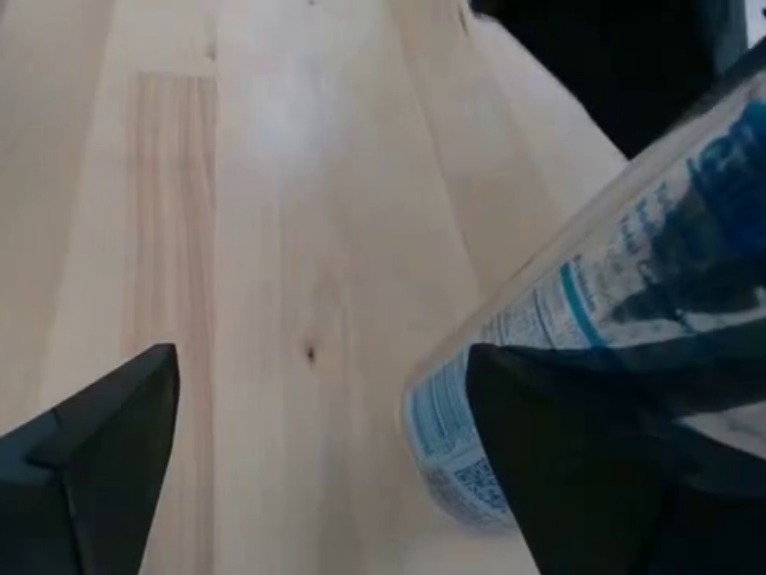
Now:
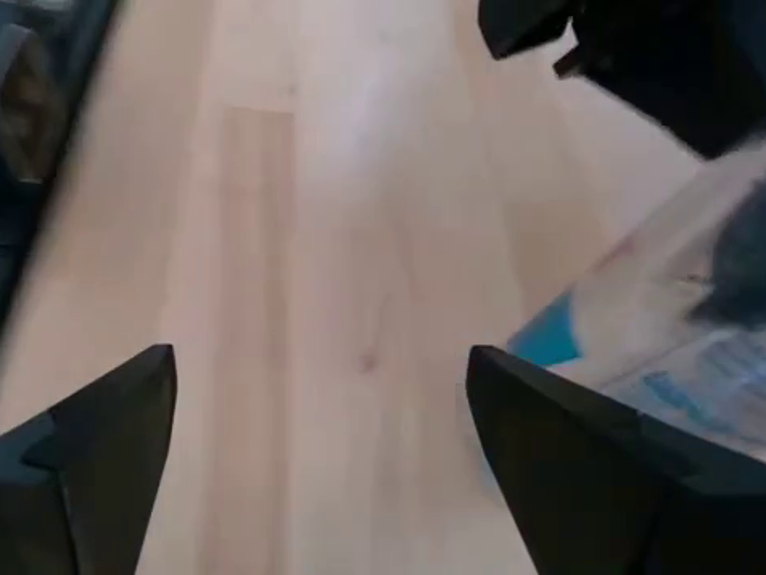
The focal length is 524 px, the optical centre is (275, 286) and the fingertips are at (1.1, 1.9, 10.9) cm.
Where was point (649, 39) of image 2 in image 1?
out of view
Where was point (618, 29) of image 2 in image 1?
out of view
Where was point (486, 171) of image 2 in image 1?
[431, 148]
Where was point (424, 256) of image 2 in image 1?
[367, 236]
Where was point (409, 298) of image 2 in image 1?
[352, 281]
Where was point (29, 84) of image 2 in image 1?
out of view
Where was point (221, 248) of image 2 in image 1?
[131, 226]
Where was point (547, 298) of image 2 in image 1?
[504, 278]
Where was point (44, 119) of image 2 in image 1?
out of view
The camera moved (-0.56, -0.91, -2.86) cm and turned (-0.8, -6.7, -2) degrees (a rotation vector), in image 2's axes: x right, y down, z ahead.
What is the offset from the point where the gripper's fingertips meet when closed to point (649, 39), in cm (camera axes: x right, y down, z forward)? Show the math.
Same point in image 1: out of view, so can't triangulate
Estimated depth ≈ 14.5 cm
Right of the camera ≈ 10.5 cm
Down from the camera ≈ -6.9 cm
Offset = (right, down, depth) - fingertips = (10.5, -6.9, 14.5) - (1.1, 1.9, 10.9) = (9.4, -8.8, 3.6) cm
Is that point where the fingertips would close? no
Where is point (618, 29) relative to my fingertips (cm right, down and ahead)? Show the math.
Same point in image 1: out of view, so can't triangulate
Estimated depth ≈ 14.7 cm
Right of the camera ≈ 9.8 cm
Down from the camera ≈ -7.3 cm
Offset = (right, down, depth) - fingertips = (9.8, -7.3, 14.7) - (1.1, 1.9, 10.9) = (8.7, -9.2, 3.8) cm
Is that point where the fingertips would close? no
